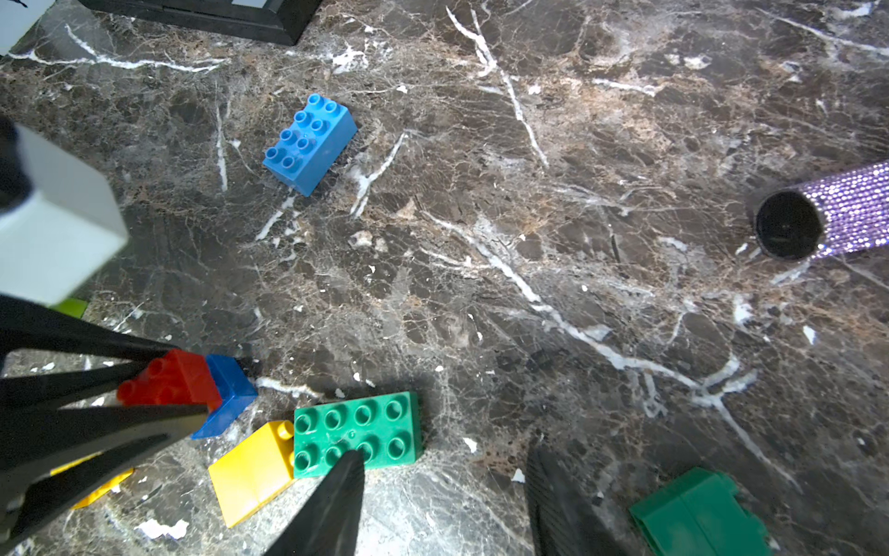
In a left-to-right mirrored copy of this picture, which half holds the yellow brick @ (251, 473): right or left?
=> right
Would the right arm have the shorter reach to the yellow brick @ (251, 473), if arms stood at the photo's left and right edges?
=> no
A caption banner slides in from one edge of the photo. From which edge, top or bottom, must it come to cover the yellow brick @ (251, 473) before the dark blue lego brick @ (236, 388)?
=> bottom
To bring the dark blue lego brick @ (236, 388) to the middle of the view, should the viewport pan right or left?
=> left
